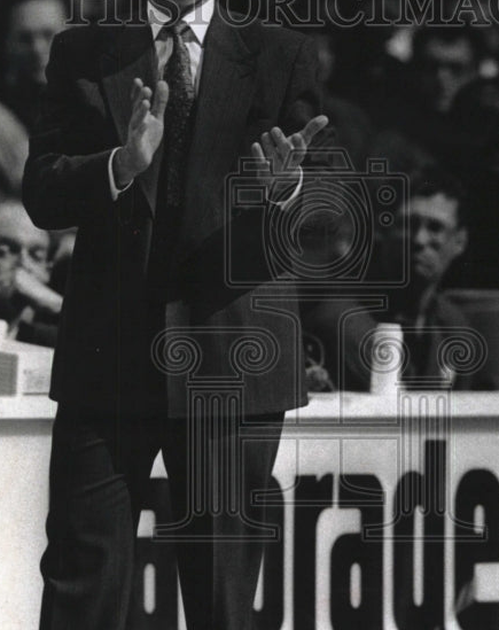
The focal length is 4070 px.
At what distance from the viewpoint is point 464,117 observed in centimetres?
990

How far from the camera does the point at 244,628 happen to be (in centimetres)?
735

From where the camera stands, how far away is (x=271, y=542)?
8684mm

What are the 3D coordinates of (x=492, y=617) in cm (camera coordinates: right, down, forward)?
(53, 67, 895)

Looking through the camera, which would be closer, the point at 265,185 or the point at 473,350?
the point at 265,185

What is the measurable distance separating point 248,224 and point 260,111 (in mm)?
200

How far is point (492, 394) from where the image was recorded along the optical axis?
29.6ft

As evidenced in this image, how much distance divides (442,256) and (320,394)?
0.55 metres

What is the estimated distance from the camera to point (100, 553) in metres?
7.15

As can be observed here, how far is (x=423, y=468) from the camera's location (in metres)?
8.86

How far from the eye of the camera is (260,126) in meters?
7.17

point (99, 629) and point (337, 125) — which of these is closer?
point (99, 629)

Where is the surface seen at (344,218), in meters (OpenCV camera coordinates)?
(0.19, -0.19, 8.19)

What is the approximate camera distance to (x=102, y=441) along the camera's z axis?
23.6 feet

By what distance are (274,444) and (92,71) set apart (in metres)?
0.78

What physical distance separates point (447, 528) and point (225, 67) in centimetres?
202

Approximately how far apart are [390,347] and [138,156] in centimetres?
214

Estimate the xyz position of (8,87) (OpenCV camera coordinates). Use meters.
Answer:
(-0.61, -0.58, 10.37)

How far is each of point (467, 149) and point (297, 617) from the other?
59.9 inches

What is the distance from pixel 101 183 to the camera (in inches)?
277
